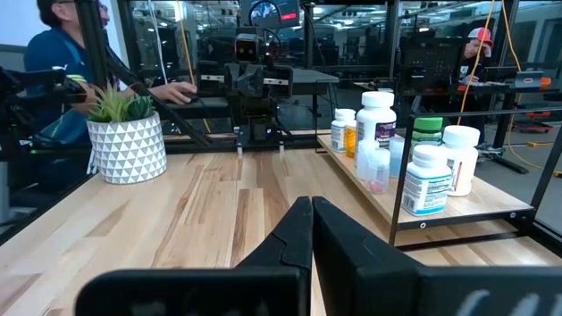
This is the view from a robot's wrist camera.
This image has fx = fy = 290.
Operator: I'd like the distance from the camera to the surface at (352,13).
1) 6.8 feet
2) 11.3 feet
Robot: 2
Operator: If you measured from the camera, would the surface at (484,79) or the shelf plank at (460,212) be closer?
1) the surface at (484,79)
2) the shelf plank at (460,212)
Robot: 2
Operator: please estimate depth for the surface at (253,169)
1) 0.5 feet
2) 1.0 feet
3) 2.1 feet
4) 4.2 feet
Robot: 3
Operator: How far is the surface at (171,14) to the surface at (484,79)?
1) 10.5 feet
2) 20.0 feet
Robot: 1
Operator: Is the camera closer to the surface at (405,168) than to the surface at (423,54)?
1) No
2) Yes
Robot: 2
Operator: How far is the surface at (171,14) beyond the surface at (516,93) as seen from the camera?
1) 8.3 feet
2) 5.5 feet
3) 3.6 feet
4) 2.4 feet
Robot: 4
